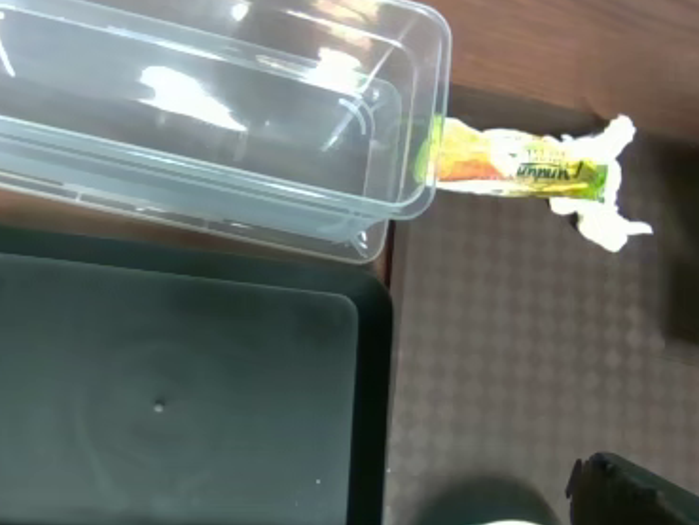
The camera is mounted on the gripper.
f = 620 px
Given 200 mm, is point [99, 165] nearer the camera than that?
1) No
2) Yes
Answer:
1
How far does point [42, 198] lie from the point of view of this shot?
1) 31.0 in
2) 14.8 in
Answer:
2
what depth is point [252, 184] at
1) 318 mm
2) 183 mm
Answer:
1
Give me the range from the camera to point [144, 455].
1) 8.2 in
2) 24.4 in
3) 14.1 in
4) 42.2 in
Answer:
3
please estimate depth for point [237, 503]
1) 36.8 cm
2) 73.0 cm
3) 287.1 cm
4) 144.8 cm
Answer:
1
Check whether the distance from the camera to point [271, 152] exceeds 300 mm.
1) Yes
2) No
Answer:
1
